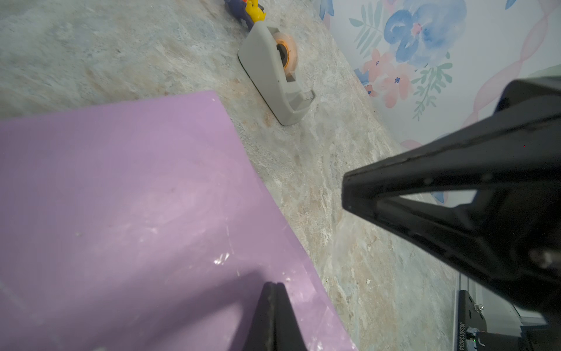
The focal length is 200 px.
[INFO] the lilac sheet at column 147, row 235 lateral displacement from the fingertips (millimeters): 48 left
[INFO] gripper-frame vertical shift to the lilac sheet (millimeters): 37 up
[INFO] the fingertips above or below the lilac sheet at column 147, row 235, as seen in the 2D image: below
